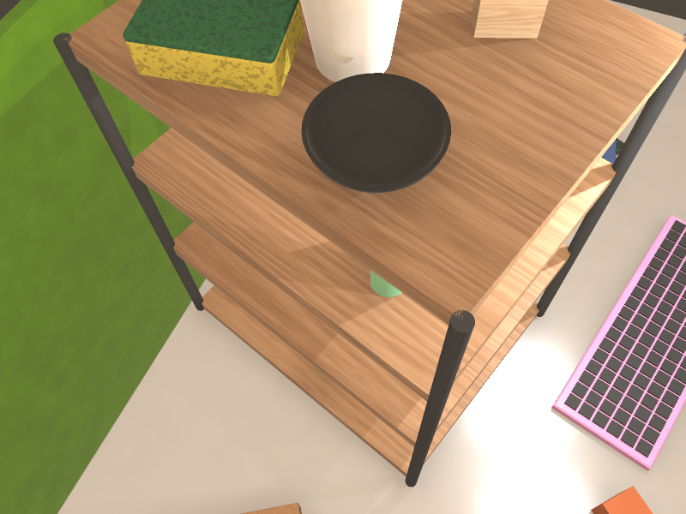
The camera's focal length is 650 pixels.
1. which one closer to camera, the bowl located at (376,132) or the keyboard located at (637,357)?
the bowl
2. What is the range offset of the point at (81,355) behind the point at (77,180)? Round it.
19 cm
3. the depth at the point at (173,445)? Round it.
82 cm
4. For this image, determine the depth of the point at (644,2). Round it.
217 cm
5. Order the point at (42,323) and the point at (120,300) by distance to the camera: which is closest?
the point at (42,323)
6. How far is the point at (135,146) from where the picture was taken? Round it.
113 cm
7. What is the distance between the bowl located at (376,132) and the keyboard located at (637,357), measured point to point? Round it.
58 cm
